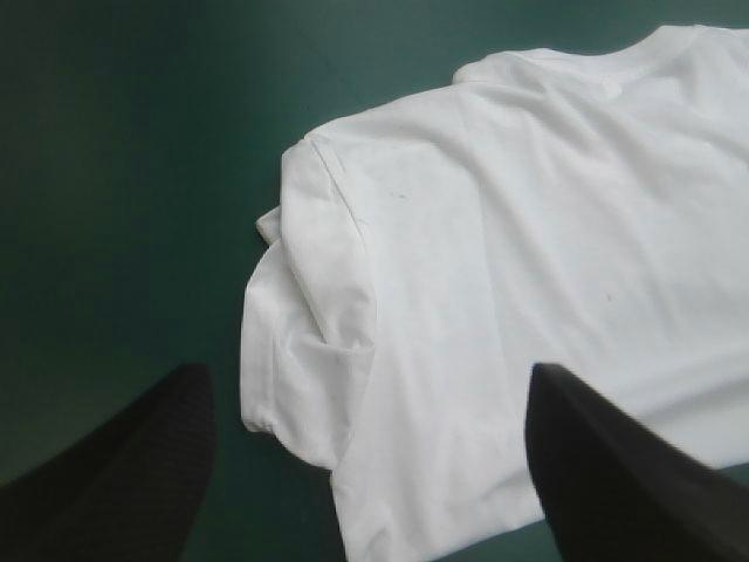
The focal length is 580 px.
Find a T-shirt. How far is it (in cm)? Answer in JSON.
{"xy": [515, 269], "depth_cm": 38.9}
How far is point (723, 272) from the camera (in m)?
0.40
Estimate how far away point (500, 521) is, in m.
0.35
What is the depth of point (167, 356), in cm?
36.8
